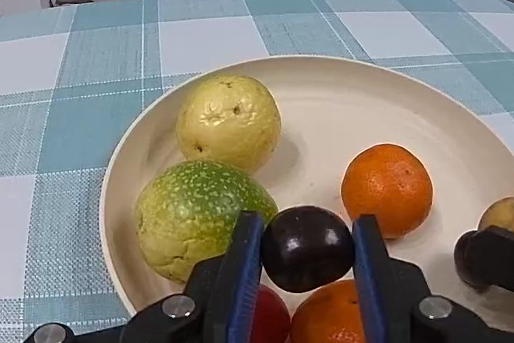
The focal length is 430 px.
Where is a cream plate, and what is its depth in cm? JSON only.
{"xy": [458, 122], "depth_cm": 22.8}
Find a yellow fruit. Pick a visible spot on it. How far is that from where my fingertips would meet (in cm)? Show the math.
Where the fingertips would meet: at (305, 227), depth ≈ 13.1 cm
Yellow fruit: at (229, 122), depth ≈ 17.1 cm
Ahead = object depth − fingertip depth = 17.1 − 13.1 = 4.0 cm
Right of the fingertips ≈ -3.1 cm
Down from the fingertips ≈ -3.2 cm
Distance = √(ahead² + right² + down²) = √(4.0² + (-3.1)² + (-3.2)²) = 6.0 cm
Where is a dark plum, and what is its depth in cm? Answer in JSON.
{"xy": [307, 247], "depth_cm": 10.9}
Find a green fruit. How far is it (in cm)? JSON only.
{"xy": [192, 213], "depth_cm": 13.0}
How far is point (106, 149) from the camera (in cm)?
20.9
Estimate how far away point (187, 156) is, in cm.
17.9
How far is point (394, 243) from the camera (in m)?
0.183
